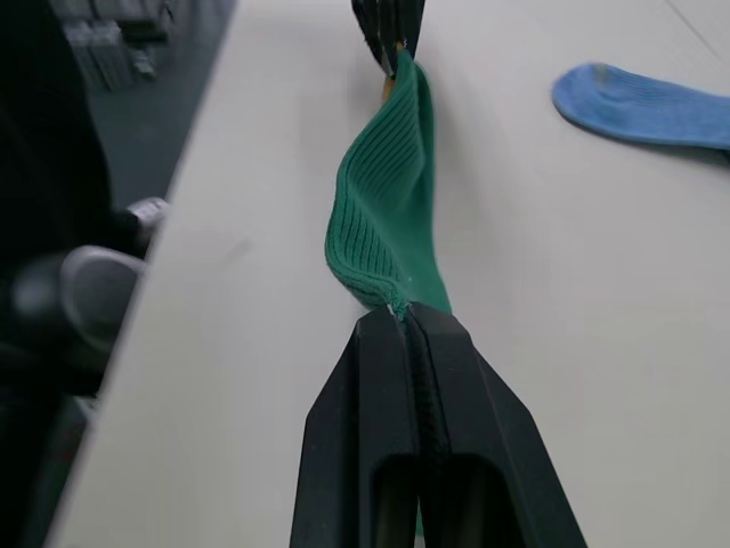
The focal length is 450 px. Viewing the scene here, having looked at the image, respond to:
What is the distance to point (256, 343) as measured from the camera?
0.621 feet

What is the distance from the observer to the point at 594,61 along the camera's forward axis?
32.6 cm

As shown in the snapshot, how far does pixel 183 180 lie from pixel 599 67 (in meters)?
0.29

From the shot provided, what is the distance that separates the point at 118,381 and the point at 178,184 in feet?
0.37

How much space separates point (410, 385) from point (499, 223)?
18.1 centimetres

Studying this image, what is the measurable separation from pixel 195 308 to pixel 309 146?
0.394 feet

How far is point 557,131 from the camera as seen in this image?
27.9 cm

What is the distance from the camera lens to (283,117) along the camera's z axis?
281 millimetres

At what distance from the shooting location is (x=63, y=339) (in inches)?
12.07

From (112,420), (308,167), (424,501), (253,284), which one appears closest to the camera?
(424,501)

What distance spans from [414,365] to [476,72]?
0.30 m

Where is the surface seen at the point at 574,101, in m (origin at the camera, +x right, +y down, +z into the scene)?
(0.138, -0.113, 0.292)

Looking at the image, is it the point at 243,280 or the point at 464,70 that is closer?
the point at 243,280

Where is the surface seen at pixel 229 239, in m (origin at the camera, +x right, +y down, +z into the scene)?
(-0.068, -0.017, 0.222)

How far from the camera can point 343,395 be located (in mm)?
67

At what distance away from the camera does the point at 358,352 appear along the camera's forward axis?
71mm

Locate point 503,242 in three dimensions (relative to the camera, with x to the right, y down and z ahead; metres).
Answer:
(0.068, -0.015, 0.222)

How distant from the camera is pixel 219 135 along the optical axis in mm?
270

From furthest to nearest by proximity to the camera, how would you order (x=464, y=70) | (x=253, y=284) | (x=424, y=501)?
1. (x=464, y=70)
2. (x=253, y=284)
3. (x=424, y=501)

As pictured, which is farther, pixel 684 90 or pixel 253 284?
pixel 684 90

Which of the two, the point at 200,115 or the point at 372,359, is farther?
the point at 200,115

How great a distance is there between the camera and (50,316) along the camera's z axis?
11.81 inches

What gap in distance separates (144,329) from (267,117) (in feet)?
0.51
